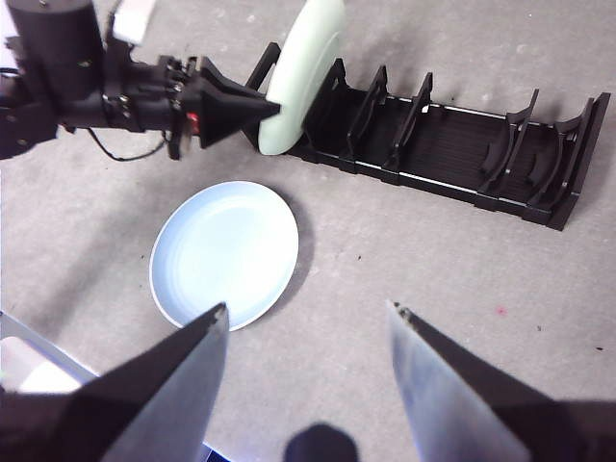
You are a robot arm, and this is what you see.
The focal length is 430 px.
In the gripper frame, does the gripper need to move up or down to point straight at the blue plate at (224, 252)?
You'd move down.
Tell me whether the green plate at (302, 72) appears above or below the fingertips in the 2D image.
The green plate at (302, 72) appears above the fingertips in the 2D image.
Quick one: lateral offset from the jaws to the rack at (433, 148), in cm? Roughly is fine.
From here, 14 centimetres to the right.
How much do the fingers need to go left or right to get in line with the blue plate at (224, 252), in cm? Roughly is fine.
Maybe 12 centimetres to the left.
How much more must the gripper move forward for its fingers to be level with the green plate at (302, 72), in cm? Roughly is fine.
33 centimetres in the pointing direction.
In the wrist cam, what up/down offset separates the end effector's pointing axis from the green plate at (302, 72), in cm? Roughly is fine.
Go 6 centimetres up.
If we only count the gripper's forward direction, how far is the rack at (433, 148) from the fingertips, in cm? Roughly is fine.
I'd say 41 centimetres.
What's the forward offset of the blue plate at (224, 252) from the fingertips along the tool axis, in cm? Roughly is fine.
40 centimetres ahead.
